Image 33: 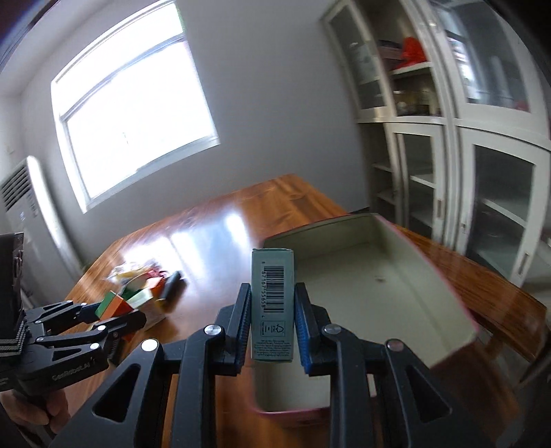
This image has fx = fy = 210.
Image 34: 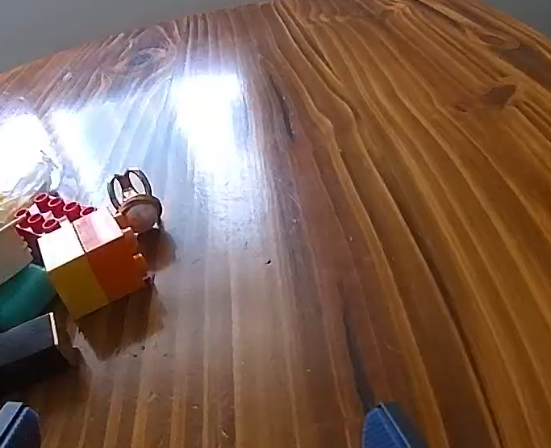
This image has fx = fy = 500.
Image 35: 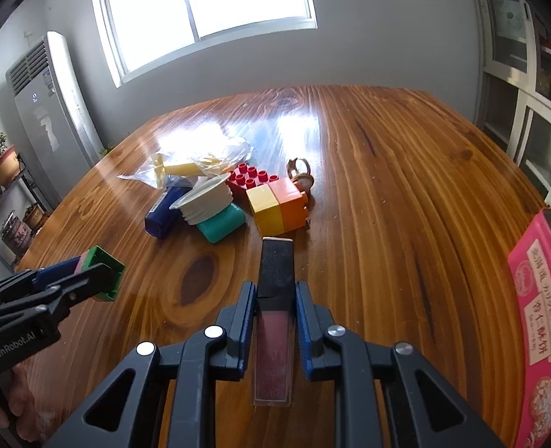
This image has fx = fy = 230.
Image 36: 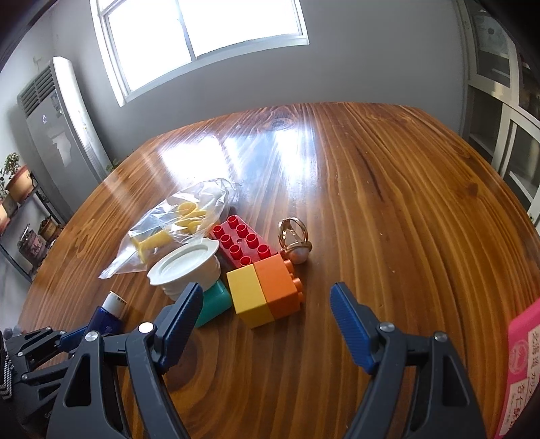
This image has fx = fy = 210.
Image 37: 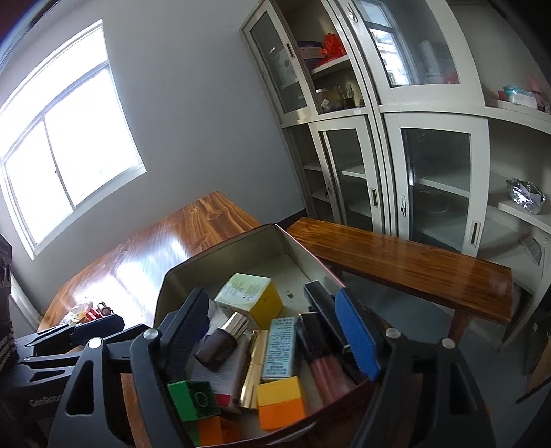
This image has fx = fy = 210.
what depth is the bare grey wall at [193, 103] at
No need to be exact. about 112 centimetres
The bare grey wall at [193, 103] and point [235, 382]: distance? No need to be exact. about 147 centimetres
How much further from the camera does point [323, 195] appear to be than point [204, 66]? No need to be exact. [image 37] about 53 centimetres
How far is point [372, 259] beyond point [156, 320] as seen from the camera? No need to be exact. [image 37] about 48 centimetres
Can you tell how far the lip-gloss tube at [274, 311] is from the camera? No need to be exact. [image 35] about 11 centimetres
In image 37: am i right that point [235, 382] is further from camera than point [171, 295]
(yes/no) no
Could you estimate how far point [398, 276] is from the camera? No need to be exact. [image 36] about 14 centimetres
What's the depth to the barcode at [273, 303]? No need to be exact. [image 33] about 10 centimetres
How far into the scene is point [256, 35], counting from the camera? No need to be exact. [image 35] about 86 centimetres
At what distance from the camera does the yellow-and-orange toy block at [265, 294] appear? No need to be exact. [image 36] about 12 centimetres
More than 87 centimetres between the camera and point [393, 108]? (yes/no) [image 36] no
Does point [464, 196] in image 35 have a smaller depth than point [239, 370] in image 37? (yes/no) no
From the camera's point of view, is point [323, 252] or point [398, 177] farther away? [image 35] point [398, 177]
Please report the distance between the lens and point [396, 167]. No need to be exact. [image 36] about 23 centimetres
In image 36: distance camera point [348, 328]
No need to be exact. about 8 centimetres
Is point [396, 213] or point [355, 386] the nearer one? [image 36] point [355, 386]
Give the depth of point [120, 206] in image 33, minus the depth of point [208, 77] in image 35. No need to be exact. 29 centimetres
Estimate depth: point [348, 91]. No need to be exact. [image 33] about 116 centimetres
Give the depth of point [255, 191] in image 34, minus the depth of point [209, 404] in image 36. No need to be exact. 18 centimetres
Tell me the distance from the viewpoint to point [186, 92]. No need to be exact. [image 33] about 114 centimetres
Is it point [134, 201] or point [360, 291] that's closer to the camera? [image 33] point [360, 291]
